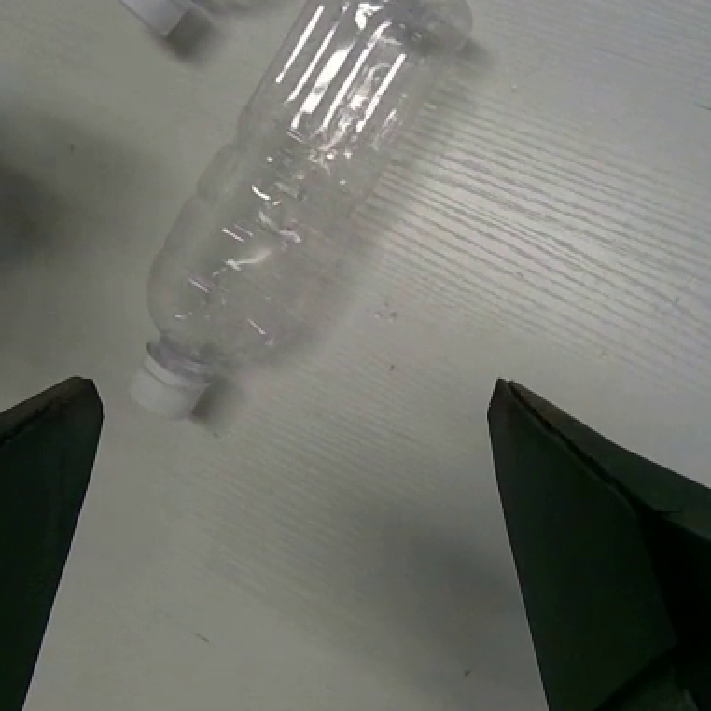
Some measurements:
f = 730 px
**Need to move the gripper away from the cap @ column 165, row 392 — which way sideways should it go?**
right

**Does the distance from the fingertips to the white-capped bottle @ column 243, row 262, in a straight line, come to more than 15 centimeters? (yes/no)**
yes

